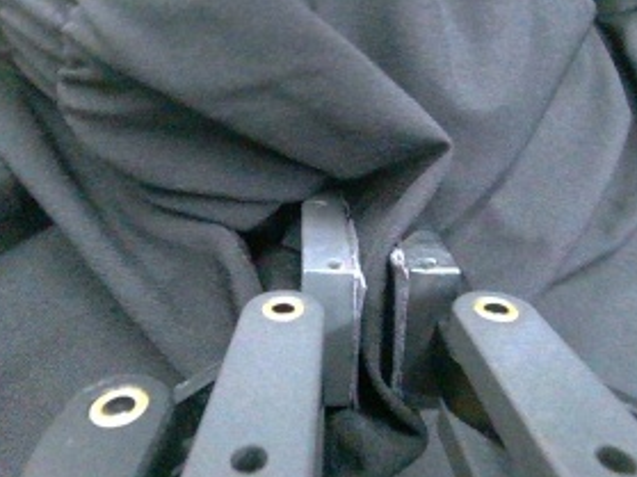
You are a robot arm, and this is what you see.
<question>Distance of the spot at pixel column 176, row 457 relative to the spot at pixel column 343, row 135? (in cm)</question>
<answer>Best guess: 6.1 centimeters.</answer>
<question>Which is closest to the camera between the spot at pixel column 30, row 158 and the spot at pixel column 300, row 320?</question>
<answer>The spot at pixel column 300, row 320 is closest.</answer>
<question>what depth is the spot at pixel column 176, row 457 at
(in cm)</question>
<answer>It's 6.1 centimeters away.</answer>
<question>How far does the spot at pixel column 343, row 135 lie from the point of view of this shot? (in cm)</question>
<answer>Close to 9.3 centimeters.</answer>
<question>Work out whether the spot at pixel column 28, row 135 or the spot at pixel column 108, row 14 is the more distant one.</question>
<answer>The spot at pixel column 28, row 135 is deeper.</answer>
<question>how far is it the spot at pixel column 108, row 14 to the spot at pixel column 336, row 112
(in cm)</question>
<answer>Looks like 4.3 centimeters.</answer>
